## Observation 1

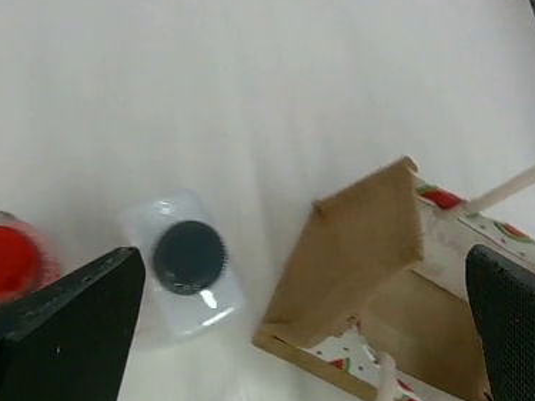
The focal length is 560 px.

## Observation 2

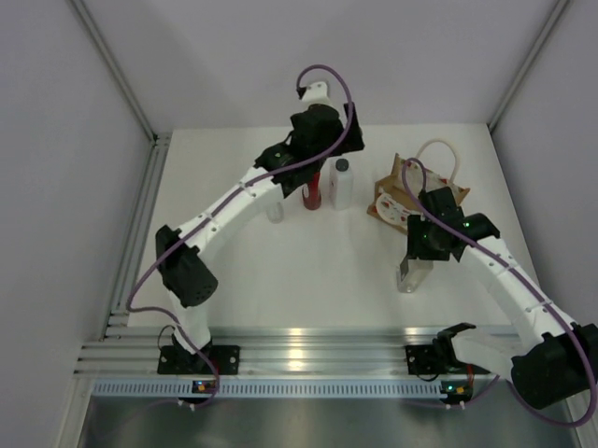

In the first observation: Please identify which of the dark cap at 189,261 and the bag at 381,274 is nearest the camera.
dark cap
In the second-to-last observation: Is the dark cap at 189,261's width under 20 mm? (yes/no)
No
